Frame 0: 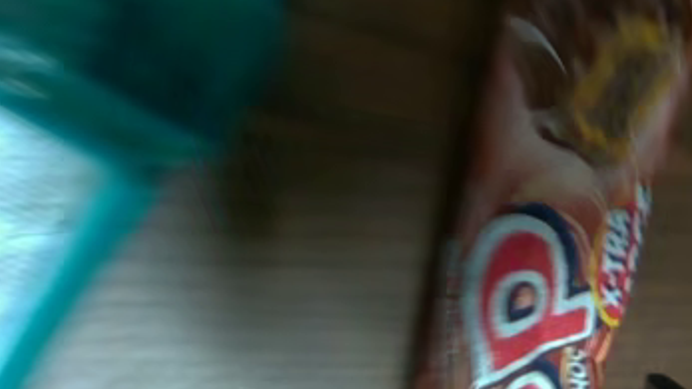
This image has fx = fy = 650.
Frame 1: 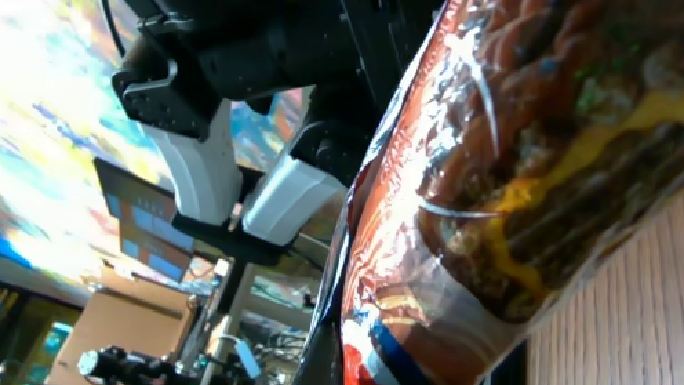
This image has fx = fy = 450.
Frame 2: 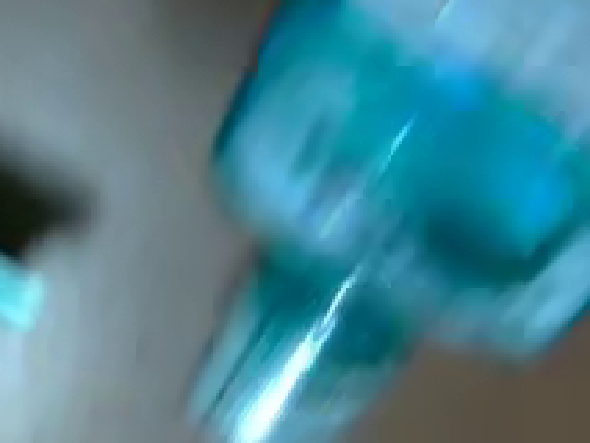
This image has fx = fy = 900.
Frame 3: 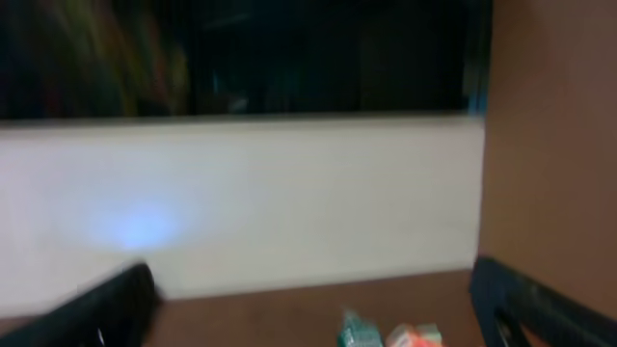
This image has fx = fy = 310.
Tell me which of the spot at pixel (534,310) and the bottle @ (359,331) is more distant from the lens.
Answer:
bottle @ (359,331)
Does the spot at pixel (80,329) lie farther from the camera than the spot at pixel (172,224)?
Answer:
No.
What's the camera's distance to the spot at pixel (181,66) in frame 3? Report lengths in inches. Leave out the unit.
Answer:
24.8
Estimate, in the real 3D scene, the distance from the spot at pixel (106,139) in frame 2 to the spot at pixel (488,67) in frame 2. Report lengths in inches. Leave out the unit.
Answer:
3.0
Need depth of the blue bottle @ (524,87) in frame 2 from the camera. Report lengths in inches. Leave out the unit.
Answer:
5.7
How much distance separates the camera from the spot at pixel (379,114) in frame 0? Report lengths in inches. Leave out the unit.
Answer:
5.2
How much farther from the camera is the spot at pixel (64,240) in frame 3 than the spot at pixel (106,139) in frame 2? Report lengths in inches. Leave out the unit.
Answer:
17.3
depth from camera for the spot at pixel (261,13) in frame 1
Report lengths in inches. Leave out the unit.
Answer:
9.3
